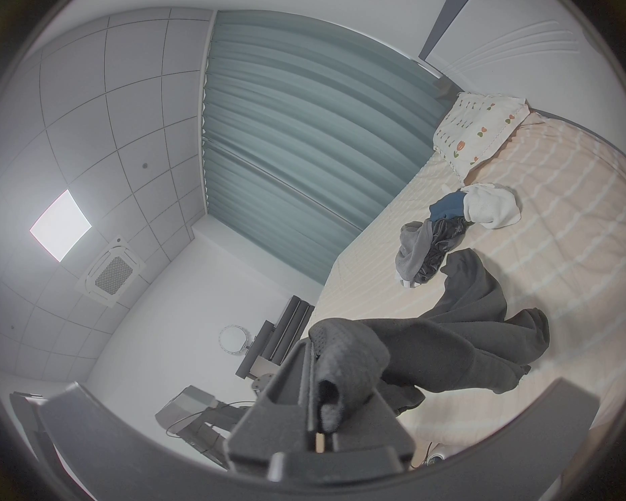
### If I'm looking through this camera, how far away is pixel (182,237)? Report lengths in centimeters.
292.5 centimeters

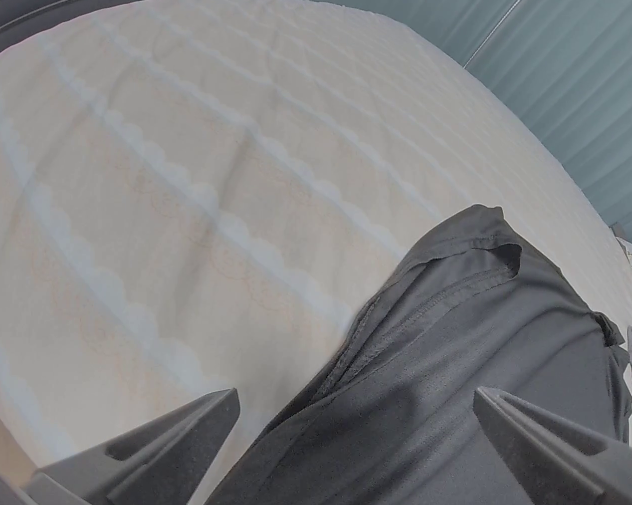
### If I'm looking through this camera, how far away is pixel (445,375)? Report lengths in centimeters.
15.1 centimeters

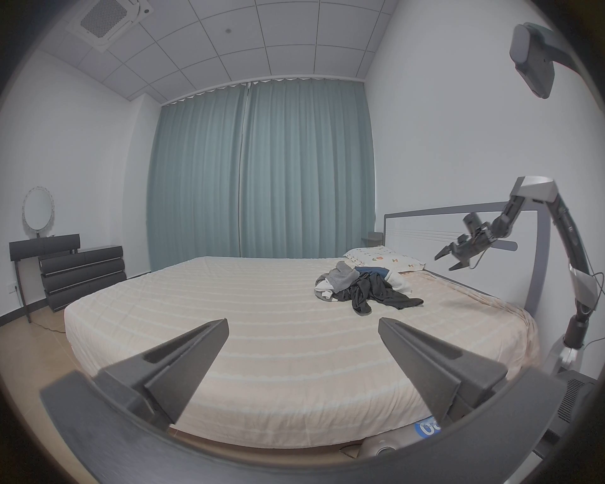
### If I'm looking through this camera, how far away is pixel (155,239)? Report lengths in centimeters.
200.2 centimeters

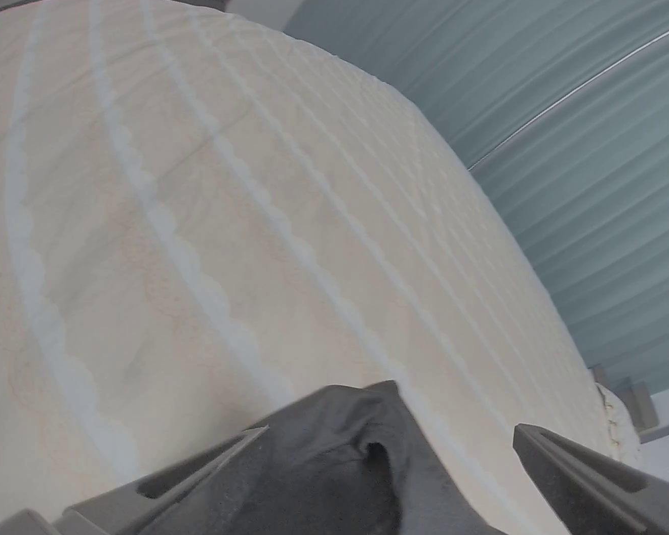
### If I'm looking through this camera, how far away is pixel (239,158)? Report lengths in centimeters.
20.8 centimeters

